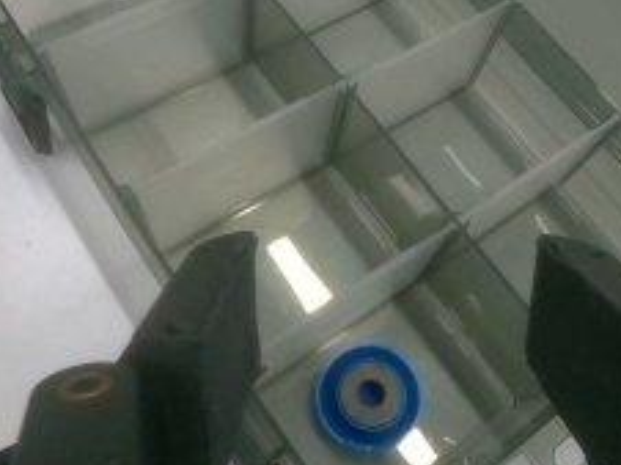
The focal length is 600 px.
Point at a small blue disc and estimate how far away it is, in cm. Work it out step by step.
Pixel: (366, 383)
Opposite edges: (368, 345), (368, 452)
Apparent size = 452 − 345 = 107 px
Actual size ≈ 2.8 cm
Distance from the camera = focal length × actual size ÷ apparent size = 600 × 2.8 ÷ 107 = 15.7 cm
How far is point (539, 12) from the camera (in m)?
0.240
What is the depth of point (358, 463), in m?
0.159
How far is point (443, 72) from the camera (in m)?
0.191
